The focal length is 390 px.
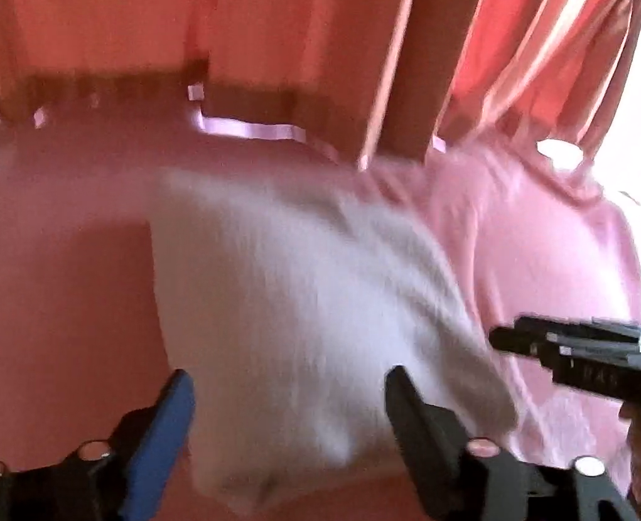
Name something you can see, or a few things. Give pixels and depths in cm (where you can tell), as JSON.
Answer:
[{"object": "white fuzzy garment", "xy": [307, 329]}, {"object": "pink blanket", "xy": [37, 317], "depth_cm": 25.7}]

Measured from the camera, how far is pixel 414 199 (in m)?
0.520

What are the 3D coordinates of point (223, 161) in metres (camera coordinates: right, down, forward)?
(-0.123, -0.130, 0.481)

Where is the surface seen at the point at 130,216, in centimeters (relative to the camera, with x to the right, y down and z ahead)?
(-19.6, -4.7, 36.7)

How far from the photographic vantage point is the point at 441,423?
8.5 cm

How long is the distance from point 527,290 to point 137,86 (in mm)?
611

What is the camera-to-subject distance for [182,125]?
52.2cm

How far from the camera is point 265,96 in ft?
1.758

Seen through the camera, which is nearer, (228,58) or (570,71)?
(228,58)

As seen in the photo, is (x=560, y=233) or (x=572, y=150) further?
(x=572, y=150)

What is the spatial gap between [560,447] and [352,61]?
0.523 m

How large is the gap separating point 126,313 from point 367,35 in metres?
0.438

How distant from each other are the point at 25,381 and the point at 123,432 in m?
0.229

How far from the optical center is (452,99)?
0.626m

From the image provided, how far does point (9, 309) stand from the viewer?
0.252 m

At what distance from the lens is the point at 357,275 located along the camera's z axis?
0.943ft

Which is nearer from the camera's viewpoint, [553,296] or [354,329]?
[354,329]

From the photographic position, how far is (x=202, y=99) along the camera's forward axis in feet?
1.798
